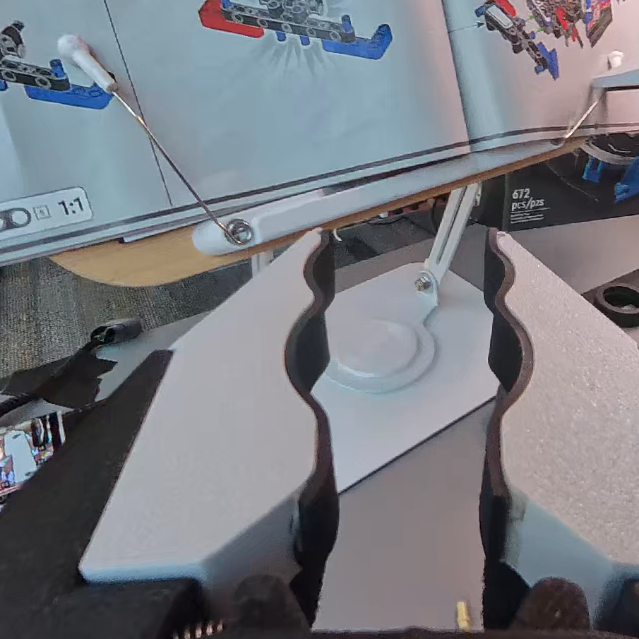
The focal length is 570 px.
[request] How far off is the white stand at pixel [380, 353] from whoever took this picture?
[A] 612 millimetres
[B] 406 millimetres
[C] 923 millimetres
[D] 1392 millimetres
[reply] B
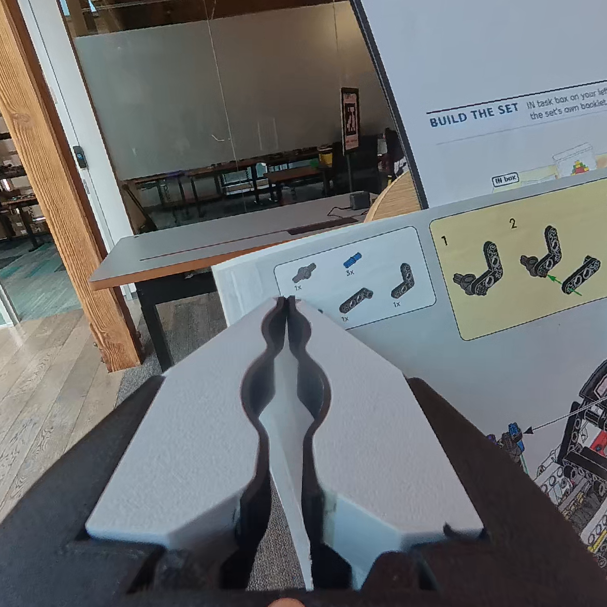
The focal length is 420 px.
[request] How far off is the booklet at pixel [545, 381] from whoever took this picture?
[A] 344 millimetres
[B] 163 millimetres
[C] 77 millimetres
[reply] B
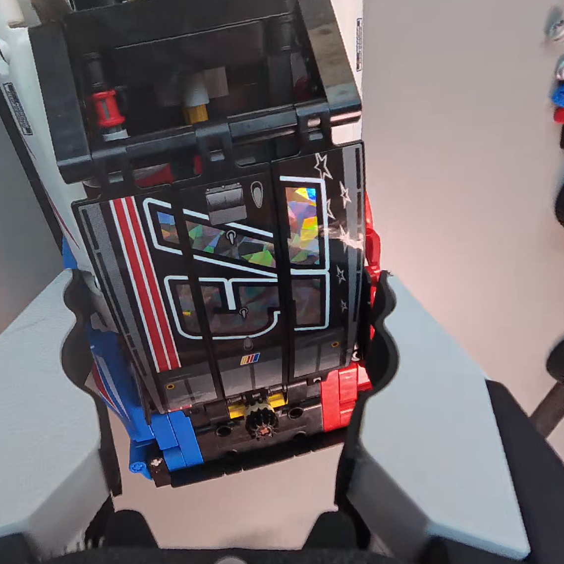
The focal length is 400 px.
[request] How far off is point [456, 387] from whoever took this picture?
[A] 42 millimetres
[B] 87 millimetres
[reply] B
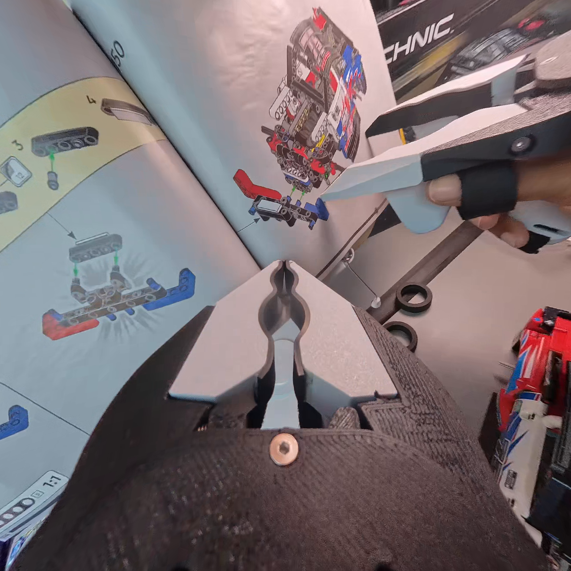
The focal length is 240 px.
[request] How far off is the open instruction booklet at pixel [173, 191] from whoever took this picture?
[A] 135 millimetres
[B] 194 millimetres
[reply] A
